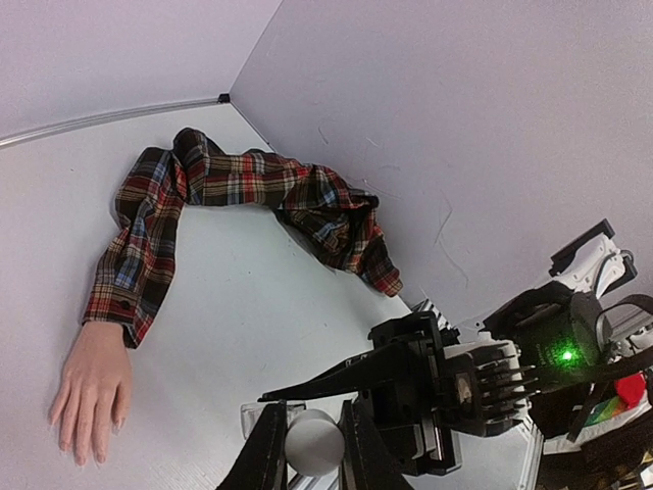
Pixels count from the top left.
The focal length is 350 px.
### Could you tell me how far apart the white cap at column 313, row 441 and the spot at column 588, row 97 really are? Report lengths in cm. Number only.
67.6

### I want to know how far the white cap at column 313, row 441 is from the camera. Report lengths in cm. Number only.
7.3

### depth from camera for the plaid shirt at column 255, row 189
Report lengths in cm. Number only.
61.6

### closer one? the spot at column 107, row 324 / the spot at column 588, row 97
spot at column 107, row 324

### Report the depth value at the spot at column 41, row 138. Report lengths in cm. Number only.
48.3

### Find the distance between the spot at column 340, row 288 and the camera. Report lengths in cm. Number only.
68.4

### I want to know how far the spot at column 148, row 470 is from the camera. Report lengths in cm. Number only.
32.1

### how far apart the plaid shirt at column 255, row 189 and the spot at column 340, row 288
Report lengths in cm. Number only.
25.4

